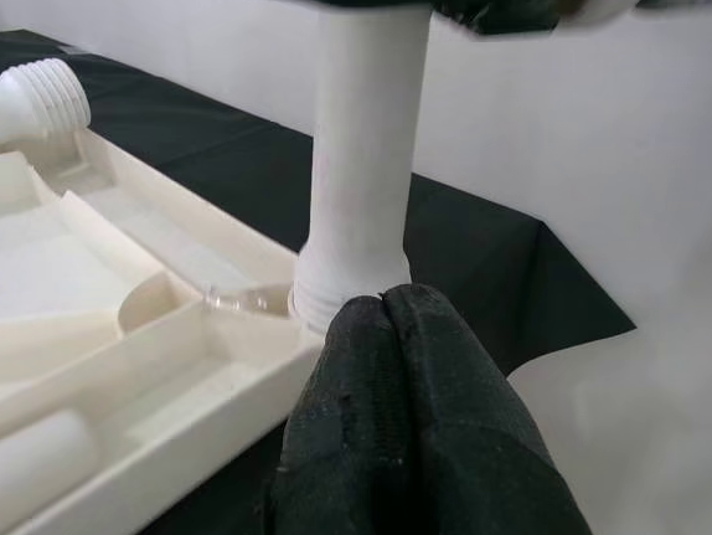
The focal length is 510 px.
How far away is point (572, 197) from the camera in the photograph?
39.1 centimetres

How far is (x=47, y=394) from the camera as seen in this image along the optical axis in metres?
0.191

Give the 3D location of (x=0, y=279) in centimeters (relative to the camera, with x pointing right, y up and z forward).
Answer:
(-19.1, -0.7, 26.7)

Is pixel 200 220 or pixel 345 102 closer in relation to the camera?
pixel 345 102

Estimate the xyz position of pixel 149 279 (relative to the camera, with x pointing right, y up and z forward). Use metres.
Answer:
(-0.100, -0.006, 0.244)

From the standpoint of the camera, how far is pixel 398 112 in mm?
193

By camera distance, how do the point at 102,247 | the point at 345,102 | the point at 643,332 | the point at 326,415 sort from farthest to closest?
the point at 643,332
the point at 102,247
the point at 345,102
the point at 326,415

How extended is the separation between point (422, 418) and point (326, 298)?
16.8 cm

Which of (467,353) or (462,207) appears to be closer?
(467,353)

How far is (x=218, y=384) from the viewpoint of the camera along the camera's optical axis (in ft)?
0.768

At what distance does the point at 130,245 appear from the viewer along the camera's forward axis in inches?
10.74

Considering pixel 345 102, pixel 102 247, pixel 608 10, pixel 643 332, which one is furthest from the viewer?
pixel 643 332

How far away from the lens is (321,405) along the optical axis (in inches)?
2.60

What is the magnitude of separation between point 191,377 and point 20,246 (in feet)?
0.495

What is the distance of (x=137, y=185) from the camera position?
0.361 metres

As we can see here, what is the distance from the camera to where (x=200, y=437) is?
7.38 inches

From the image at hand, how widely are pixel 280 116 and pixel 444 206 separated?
0.730 feet

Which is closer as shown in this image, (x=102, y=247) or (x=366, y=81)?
(x=366, y=81)

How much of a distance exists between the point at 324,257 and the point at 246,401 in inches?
2.81

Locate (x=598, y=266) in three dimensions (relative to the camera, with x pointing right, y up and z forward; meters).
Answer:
(0.193, 0.001, 0.402)

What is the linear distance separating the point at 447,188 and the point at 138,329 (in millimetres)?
306

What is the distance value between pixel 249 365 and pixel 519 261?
239mm

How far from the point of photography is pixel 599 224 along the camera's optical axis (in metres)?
0.388
